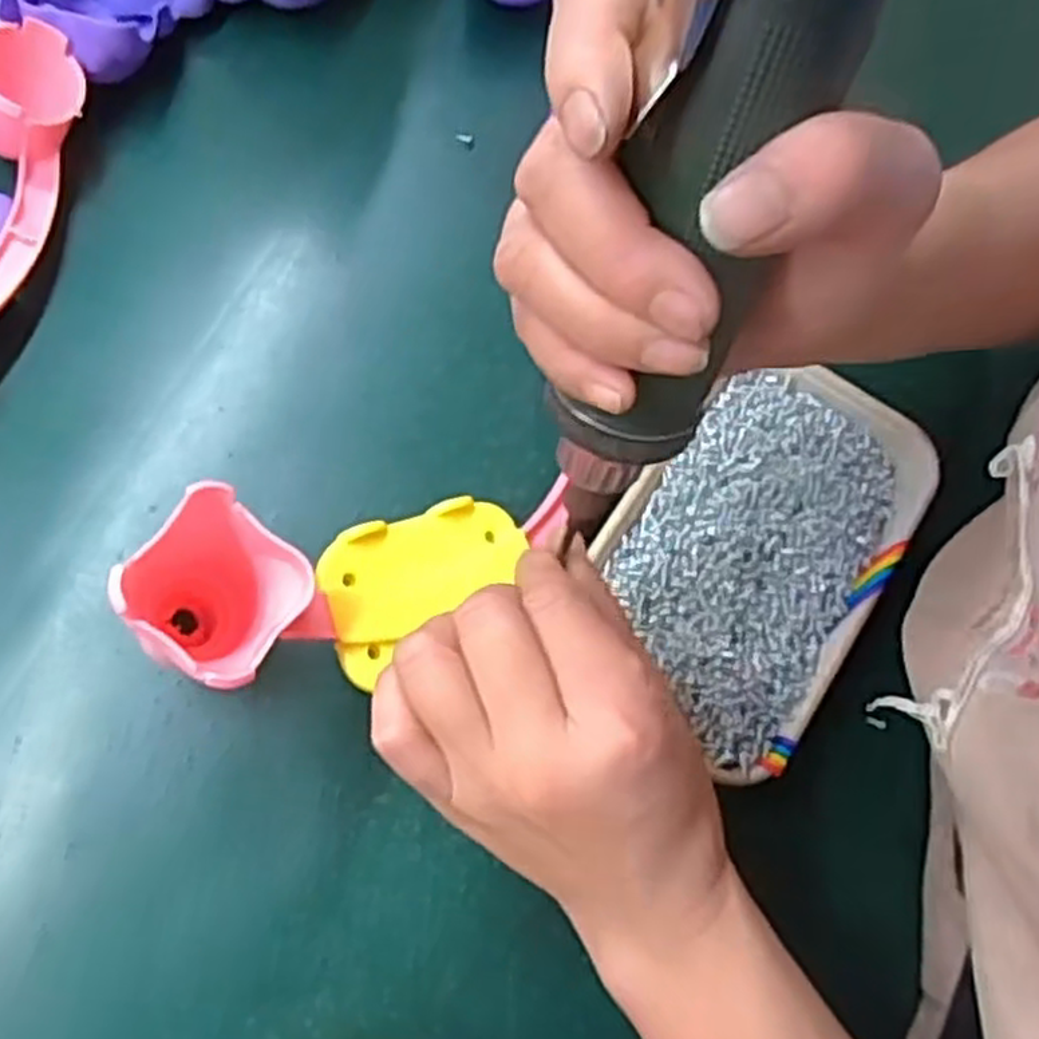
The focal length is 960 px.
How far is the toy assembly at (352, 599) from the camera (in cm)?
35.8
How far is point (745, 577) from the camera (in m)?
0.395
